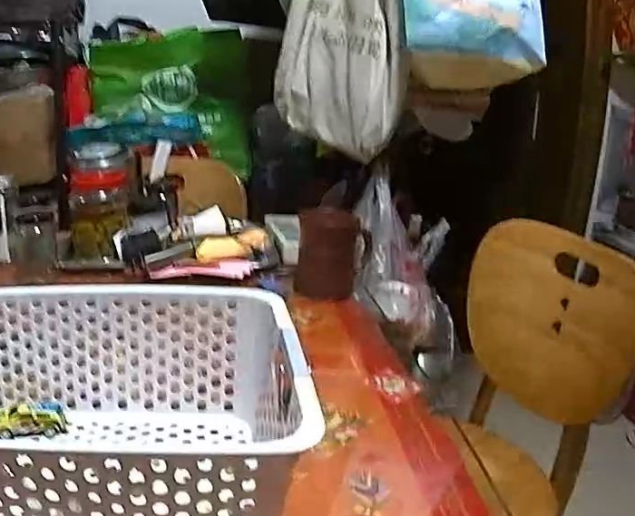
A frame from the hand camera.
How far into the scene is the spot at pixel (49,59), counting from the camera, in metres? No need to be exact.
About 1.14 metres
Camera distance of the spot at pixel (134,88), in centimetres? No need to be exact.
About 127 centimetres
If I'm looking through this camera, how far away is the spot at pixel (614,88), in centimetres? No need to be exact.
About 202 centimetres
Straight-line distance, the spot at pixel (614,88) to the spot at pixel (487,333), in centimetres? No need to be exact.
About 157 centimetres
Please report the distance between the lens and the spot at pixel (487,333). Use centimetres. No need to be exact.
About 110 centimetres
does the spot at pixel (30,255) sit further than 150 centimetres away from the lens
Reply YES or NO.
NO
